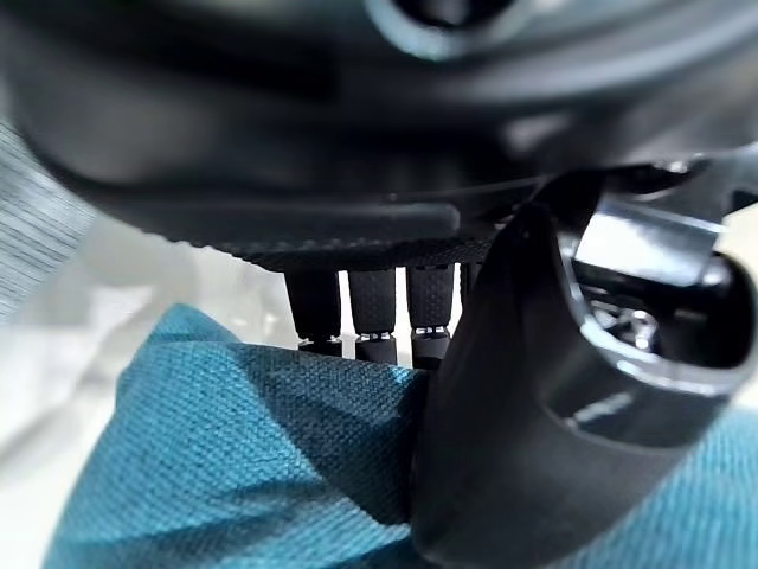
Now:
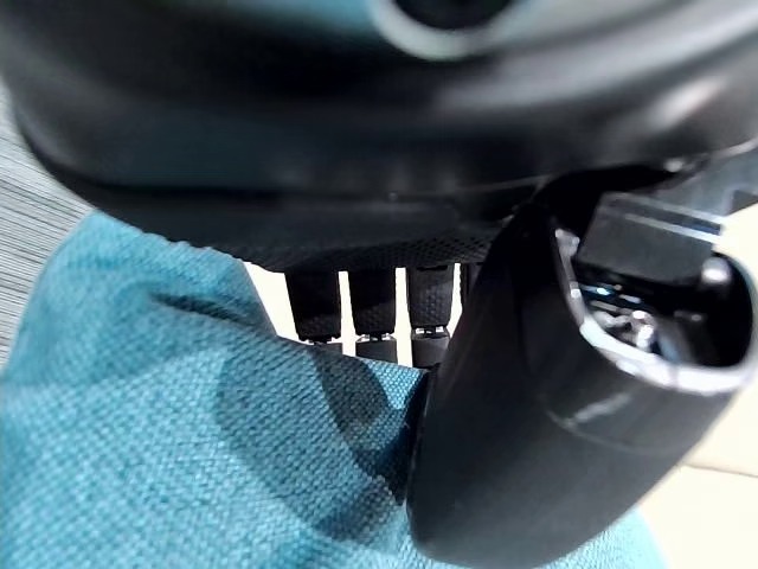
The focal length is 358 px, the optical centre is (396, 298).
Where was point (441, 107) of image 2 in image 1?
moved
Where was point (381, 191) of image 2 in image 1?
on the gripper
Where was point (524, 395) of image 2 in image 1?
on the gripper
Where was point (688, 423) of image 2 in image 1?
on the gripper
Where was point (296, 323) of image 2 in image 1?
on the gripper
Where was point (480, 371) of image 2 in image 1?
on the gripper
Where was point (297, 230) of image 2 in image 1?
on the gripper
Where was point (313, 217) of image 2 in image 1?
on the gripper
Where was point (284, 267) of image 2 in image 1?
on the gripper
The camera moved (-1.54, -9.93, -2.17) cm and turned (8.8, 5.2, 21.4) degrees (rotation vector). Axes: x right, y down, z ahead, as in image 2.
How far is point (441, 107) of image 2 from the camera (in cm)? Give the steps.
Match in image 1: it moved, so can't triangulate
Depth ~ 5.0 cm
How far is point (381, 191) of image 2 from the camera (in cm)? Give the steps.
Match in image 1: it moves with the camera, so can't triangulate
Depth ~ 6.2 cm
